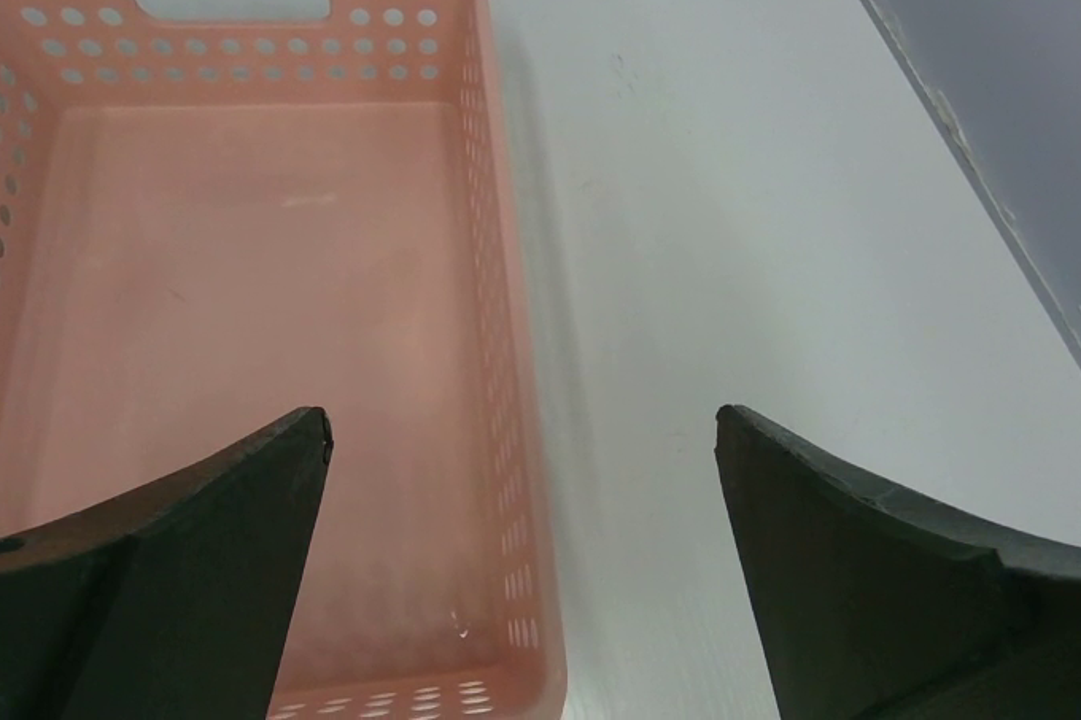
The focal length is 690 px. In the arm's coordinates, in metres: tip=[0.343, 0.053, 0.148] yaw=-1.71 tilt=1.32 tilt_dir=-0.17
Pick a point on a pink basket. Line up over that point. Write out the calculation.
Pink basket: pixel (185, 215)
Going straight down, the gripper lands at: (489, 521)
Offset right in the image ≈ -0.141 m
Offset up in the image ≈ 0.135 m
Image right, in the arm's axes = (cos(yaw), sin(yaw)) = (cos(-1.71), sin(-1.71)) = (-0.139, -0.990)
Image up, in the arm's axes = (-sin(yaw), cos(yaw)) = (0.990, -0.139)
Move = offset right · image right + offset up · image up = -0.141 · (-0.139, -0.990) + 0.135 · (0.990, -0.139) = (0.153, 0.121) m
Goal = tip + move = (0.343, 0.053) + (0.153, 0.121) = (0.496, 0.174) m
Distance to move = √(0.153² + 0.121²) = 0.195 m
Lined up already (within 0.02 m)? 0.195 ≥ 0.02, so no
